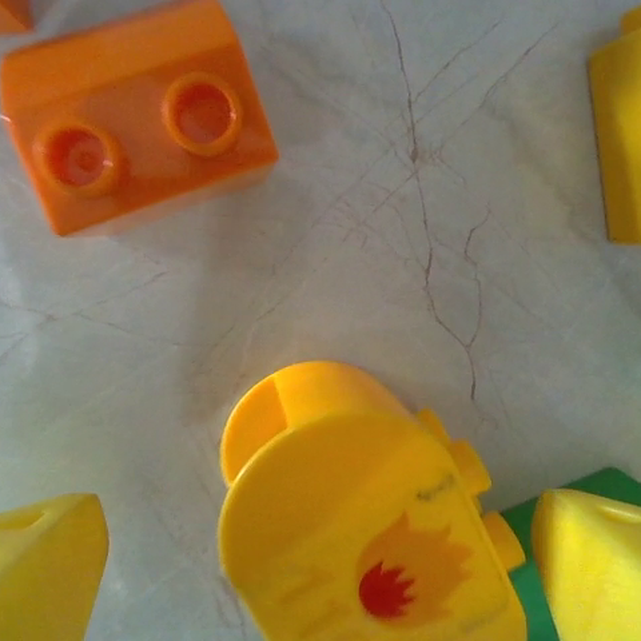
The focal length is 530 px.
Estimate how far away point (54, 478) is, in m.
0.10
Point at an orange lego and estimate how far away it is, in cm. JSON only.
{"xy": [136, 114], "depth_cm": 6.5}
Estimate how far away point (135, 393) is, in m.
0.10
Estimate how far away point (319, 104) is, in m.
0.10
